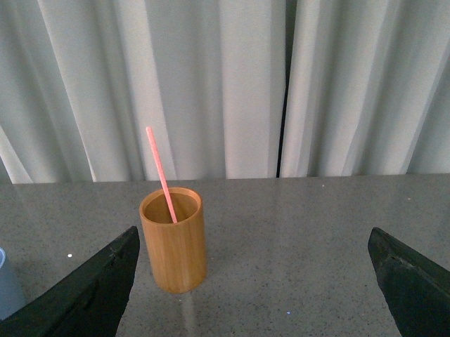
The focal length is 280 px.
Along the gripper's axis, how far is the holder at [174, 239] ahead of the jaws? Tell me briefly.
Answer: 17.7 centimeters ahead.
Compute the distance along the gripper's forward axis from the finger tips to the blue cup at [9, 291]. Tell me briefly.
Answer: Looks like 14.2 centimeters.
Teleop question: on the wrist feed, do I drive up or down to aim at the holder at [174, 239]? Tell me briefly.
Answer: Down, toward the holder at [174, 239].
